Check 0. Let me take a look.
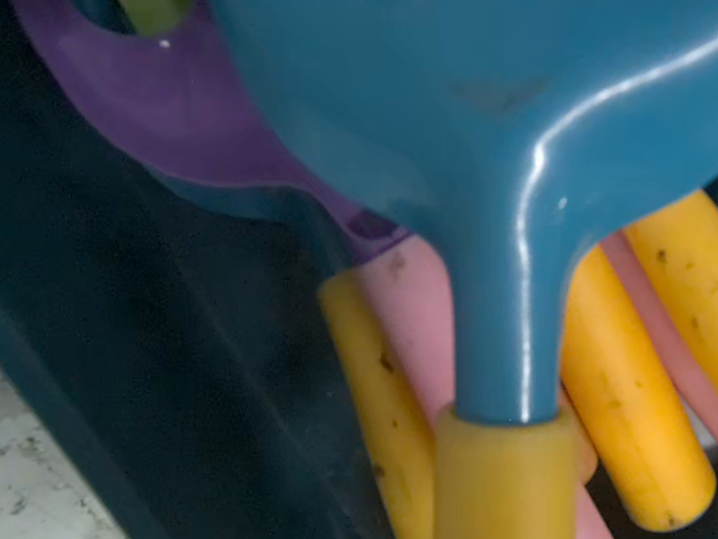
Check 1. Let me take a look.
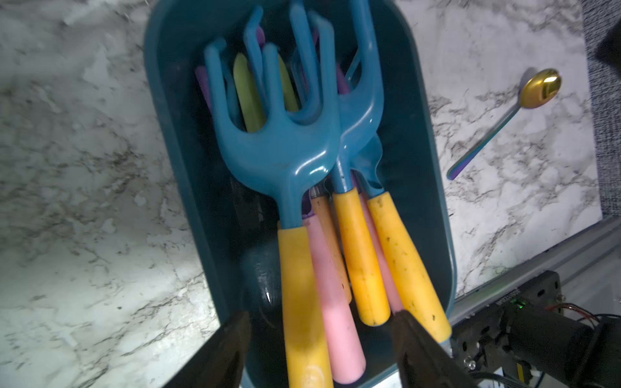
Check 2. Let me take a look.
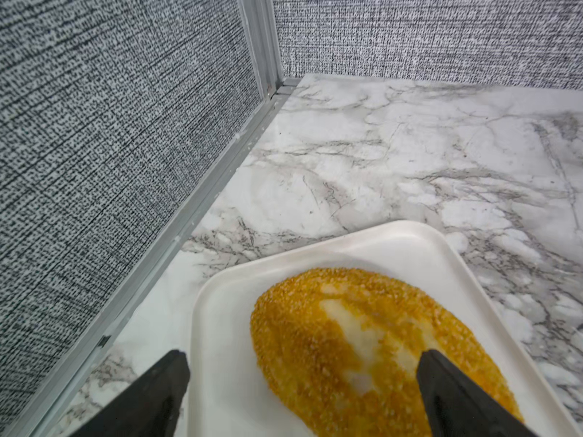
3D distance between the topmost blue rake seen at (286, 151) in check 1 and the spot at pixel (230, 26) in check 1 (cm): 8.0
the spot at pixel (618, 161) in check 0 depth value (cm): 6.5
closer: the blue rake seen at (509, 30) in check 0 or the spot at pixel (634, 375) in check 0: blue rake seen at (509, 30) in check 0
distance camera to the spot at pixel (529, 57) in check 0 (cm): 6.3
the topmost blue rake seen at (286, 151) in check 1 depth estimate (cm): 11.9
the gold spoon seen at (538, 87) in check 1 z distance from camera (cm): 26.8
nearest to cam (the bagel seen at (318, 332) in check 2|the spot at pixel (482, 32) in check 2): bagel seen at (318, 332) in check 2
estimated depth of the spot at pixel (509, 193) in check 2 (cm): 23.0
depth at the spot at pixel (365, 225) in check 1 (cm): 14.6
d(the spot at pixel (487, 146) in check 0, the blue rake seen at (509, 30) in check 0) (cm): 1.1
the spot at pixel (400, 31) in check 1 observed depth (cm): 14.2
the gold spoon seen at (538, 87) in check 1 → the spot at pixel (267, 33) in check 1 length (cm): 33.2
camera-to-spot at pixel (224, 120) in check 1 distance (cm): 11.9
